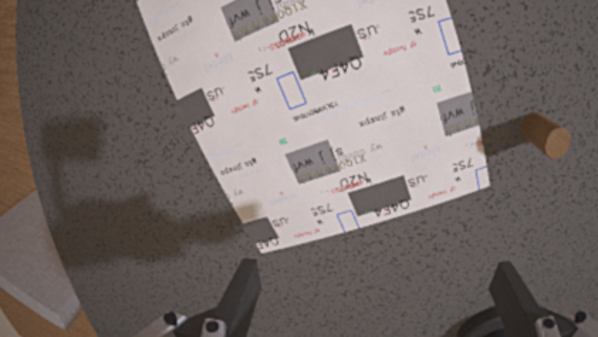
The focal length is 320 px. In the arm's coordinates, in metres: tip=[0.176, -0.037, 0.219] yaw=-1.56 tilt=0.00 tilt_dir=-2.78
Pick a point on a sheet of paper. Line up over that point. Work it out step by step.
Sheet of paper: at (310, 41)
Going straight down, the gripper lands at: (367, 151)
Error right in the image ≈ -0.041 m
Error up in the image ≈ 0.079 m
Image right, in the arm's axes = (cos(yaw), sin(yaw)) = (cos(-1.56), sin(-1.56)) = (0.011, -1.000)
Image up, in the arm's axes = (-sin(yaw), cos(yaw)) = (1.000, 0.011)
Move = error right * image right + error up * image up = -0.041 * (0.011, -1.000) + 0.079 * (1.000, 0.011) = (0.079, 0.042) m
Goal = tip + move = (0.176, -0.037) + (0.079, 0.042) = (0.255, 0.005) m
Length of the move = sqrt(0.079^2 + 0.042^2) = 0.089 m
Lined up before moving (within 0.02 m)? 0.089 >= 0.02, so no
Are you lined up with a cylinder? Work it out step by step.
Cylinder: at (546, 135)
Going straight down, the gripper lands at: (367, 151)
Error right in the image ≈ 0.122 m
Error up in the image ≈ 0.031 m
Image right, in the arm's axes = (cos(yaw), sin(yaw)) = (cos(-1.56), sin(-1.56)) = (0.011, -1.000)
Image up, in the arm's axes = (-sin(yaw), cos(yaw)) = (1.000, 0.011)
Move = error right * image right + error up * image up = 0.122 * (0.011, -1.000) + 0.031 * (1.000, 0.011) = (0.032, -0.122) m
Goal = tip + move = (0.176, -0.037) + (0.032, -0.122) = (0.208, -0.159) m
Length of the move = sqrt(0.032^2 + (-0.122)^2) = 0.126 m
Lined up (within 0.02 m)? 0.126 >= 0.02, so no
